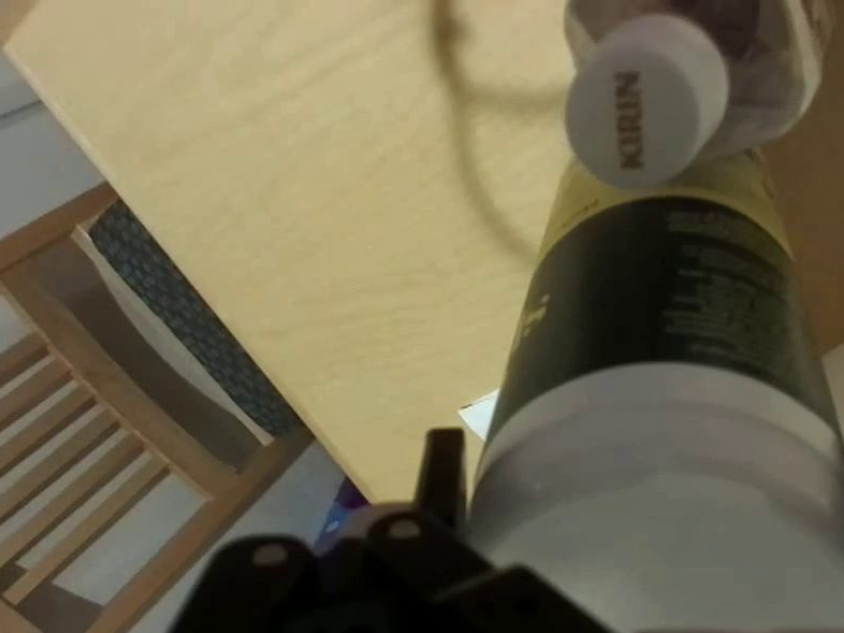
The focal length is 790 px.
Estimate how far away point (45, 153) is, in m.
1.347
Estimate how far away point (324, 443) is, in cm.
61.6
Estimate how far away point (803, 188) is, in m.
0.373
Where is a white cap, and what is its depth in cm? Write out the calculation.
Pixel: (652, 84)
Opposite edges: (590, 58), (704, 144)
Apparent span = √((704 − 590)² + (144 − 58)²) = 143 px
Physical span ≈ 2.8 cm
Distance from the camera = focal length × physical span / apparent span = 790 × 2.8 / 143 = 15.5 cm
